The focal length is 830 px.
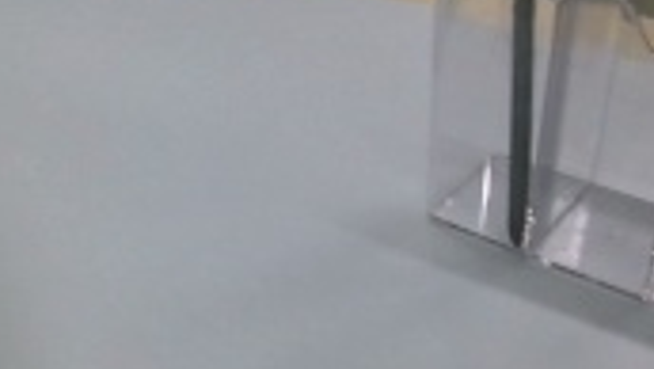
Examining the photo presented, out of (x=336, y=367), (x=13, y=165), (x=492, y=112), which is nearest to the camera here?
(x=336, y=367)

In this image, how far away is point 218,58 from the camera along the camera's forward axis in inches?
17.42

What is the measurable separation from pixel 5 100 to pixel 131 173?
0.11m

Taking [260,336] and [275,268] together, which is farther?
[275,268]

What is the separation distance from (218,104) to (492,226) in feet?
0.52

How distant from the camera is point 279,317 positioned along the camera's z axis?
0.27m

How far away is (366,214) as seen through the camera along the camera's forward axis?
321mm

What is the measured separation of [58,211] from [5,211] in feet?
0.07

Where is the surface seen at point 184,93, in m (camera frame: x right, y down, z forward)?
(-0.072, -0.045, 0.411)

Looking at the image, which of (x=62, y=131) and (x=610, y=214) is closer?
(x=610, y=214)

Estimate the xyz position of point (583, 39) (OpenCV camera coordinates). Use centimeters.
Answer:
(7.3, -4.1, 24.6)

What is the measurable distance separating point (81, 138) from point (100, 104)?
1.25 inches

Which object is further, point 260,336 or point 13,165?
point 13,165

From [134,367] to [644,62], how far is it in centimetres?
17.5

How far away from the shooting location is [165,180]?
13.59 inches

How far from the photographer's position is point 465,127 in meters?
0.29

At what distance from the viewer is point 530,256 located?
0.30m

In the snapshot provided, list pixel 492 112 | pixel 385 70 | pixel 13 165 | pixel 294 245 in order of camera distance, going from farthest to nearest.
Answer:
pixel 385 70
pixel 13 165
pixel 294 245
pixel 492 112

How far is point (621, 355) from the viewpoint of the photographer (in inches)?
10.12

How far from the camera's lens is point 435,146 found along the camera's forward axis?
300mm

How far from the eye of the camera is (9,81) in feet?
1.41

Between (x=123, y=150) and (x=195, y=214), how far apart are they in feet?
0.21

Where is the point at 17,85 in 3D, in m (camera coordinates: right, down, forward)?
(-0.164, -0.052, 0.425)
